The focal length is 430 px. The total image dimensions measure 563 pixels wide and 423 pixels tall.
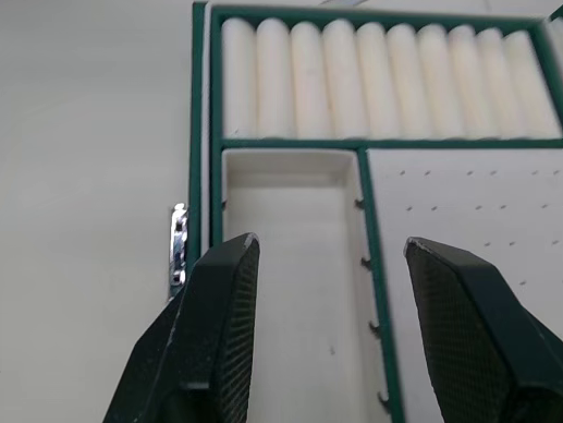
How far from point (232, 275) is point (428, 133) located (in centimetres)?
10.1

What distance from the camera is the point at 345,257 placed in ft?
0.466

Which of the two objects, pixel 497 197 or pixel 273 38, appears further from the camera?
pixel 273 38

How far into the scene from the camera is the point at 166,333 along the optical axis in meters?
0.065

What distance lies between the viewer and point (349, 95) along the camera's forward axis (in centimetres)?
15.0

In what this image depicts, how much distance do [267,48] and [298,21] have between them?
41 millimetres

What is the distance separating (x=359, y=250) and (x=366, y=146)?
0.112 ft

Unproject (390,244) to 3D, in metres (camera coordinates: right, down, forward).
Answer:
(0.033, 0.010, 0.128)

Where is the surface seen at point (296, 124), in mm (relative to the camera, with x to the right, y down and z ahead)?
(5, -30, 148)

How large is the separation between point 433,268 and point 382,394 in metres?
0.064

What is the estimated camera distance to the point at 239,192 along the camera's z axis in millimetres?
148

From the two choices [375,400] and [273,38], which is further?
[273,38]

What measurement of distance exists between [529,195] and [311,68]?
8.8cm

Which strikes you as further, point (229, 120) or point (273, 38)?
point (273, 38)

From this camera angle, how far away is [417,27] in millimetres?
198

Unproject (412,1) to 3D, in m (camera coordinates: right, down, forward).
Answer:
(0.072, -0.115, 0.229)

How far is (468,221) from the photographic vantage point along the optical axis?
13.1cm

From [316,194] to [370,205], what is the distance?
0.078 feet

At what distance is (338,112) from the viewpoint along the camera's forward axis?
14.8 cm

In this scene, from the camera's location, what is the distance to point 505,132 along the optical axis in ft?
0.485

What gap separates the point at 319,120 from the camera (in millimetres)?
145
